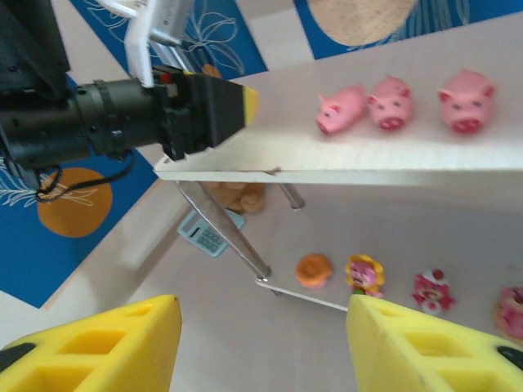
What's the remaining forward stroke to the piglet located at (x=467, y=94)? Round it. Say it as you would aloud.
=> Fifteen centimetres
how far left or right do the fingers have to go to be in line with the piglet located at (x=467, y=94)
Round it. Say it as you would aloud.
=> Thirteen centimetres right
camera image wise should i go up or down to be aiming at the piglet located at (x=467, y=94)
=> Up
